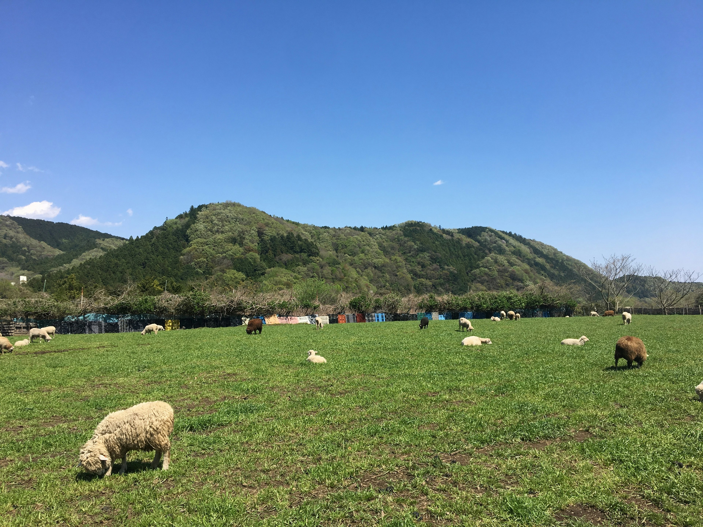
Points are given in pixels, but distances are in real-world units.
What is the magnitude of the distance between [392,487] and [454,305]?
64.3 m

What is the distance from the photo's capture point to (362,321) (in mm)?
58656

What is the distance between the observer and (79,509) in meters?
4.63

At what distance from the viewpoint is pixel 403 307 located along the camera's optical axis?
67312 millimetres

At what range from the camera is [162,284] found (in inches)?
2948

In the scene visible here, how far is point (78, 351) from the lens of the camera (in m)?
20.0

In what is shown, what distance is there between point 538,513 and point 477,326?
30.5 meters

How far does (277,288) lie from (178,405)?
66888 mm

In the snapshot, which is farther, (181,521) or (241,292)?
(241,292)

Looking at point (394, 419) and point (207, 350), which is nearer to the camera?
point (394, 419)

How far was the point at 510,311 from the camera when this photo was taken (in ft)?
164

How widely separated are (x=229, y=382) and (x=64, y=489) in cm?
655

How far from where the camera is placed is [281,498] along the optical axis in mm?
4691

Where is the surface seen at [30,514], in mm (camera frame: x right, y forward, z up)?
(-3662, 4469, -2867)

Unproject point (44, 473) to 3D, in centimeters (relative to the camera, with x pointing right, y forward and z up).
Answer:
(-445, 569, -305)

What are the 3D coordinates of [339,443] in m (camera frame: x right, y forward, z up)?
(-0.19, 6.49, -2.98)

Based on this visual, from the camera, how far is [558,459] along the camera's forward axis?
5.46 metres

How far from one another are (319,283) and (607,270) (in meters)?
56.3

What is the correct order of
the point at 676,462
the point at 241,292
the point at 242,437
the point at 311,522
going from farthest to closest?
the point at 241,292 > the point at 242,437 > the point at 676,462 > the point at 311,522

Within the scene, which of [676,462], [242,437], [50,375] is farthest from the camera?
[50,375]

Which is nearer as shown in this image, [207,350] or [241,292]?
[207,350]

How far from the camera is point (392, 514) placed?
14.0ft

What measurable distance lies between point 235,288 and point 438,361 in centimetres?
6098
